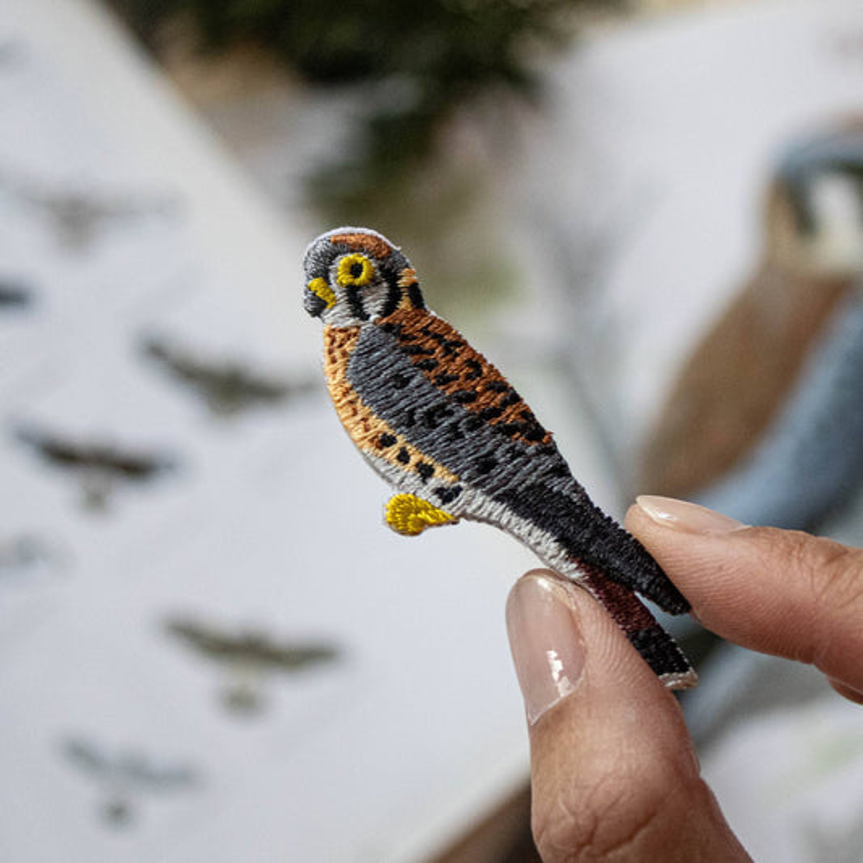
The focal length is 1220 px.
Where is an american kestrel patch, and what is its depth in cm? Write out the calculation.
Pixel: (467, 436)
Endpoints: (305, 258), (693, 685)
Span in the image = √((693 − 305)² + (685 − 258)²) = 577 px
Real span ≈ 5.4 cm
Depth = focal length × real span ÷ span in the image = 1220 × 5.4 ÷ 577 = 11.4 cm
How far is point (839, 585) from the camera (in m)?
0.117
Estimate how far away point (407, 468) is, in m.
0.113
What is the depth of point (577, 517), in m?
0.115
